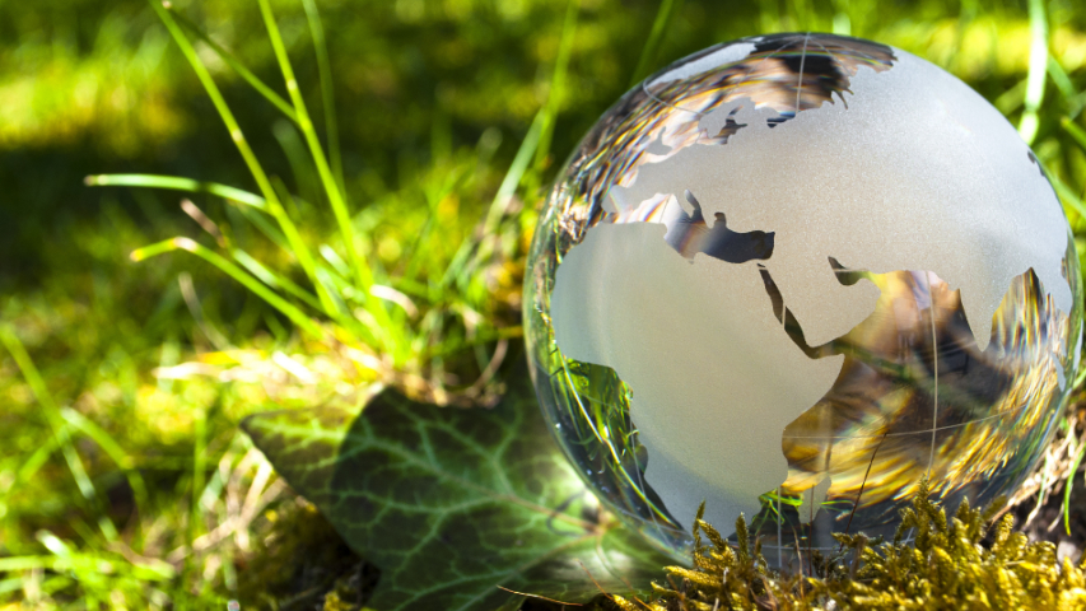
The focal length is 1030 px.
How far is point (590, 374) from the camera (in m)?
0.157
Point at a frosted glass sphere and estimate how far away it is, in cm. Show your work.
Position in the image: (802, 293)
Edge pixels: (527, 331), (1077, 262)
Size in pixels = √((1077 − 527)² + (331 − 262)²) = 554 px
True size ≈ 8.0 cm
Depth = focal length × true size / size in pixels = 1030 × 8.0 / 554 = 14.9 cm
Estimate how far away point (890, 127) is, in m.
0.151
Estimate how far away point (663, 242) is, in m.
0.147
